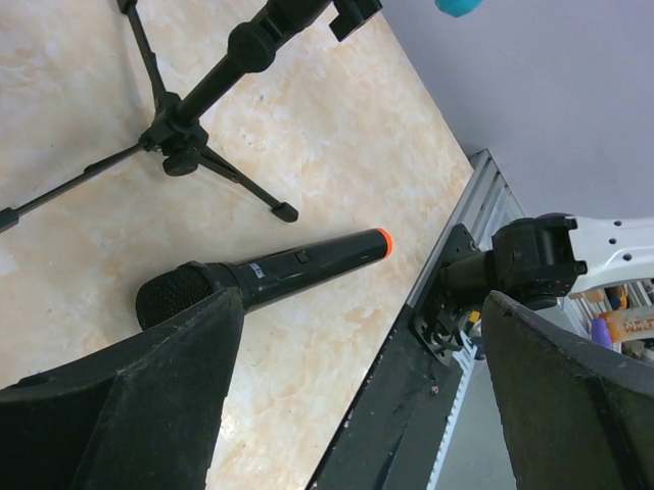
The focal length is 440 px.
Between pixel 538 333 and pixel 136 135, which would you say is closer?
pixel 538 333

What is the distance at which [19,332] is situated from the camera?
0.788ft

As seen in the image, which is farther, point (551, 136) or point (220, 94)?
point (551, 136)

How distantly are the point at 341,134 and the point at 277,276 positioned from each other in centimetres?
22.1

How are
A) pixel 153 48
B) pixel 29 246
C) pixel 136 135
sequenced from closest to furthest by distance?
pixel 29 246
pixel 136 135
pixel 153 48

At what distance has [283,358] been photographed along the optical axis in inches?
13.65

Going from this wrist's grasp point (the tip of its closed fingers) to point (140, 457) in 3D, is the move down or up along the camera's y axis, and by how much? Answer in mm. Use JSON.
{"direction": "down", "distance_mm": 21}

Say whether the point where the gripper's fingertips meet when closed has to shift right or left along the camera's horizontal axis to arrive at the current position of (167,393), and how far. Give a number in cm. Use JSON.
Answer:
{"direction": "left", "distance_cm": 4.4}

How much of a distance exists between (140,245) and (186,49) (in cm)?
17.4

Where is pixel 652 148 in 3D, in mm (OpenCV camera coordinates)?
(475, -141, 606)

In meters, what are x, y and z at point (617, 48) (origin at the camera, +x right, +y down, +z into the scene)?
(0.390, -0.264, 0.560)

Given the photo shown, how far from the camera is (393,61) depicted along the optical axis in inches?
23.60

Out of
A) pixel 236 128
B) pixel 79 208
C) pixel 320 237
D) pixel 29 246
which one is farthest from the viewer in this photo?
pixel 320 237

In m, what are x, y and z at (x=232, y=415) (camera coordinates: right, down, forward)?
(-0.064, 0.117, 0.305)

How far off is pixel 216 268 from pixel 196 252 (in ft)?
0.166

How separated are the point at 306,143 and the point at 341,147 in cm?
5.3

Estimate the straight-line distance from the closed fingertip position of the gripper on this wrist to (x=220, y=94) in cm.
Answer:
16.8

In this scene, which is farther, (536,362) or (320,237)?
(320,237)

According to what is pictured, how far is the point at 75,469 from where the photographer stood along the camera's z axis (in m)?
0.067

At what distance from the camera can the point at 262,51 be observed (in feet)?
0.669

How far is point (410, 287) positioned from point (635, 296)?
0.829 metres

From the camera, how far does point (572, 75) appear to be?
60.5 cm

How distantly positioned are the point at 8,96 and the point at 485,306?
289 mm

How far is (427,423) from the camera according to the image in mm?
432

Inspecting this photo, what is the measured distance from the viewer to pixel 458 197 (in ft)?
2.039

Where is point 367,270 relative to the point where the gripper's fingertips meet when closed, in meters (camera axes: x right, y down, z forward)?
(0.031, 0.006, 0.295)

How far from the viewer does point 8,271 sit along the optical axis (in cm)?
24.5
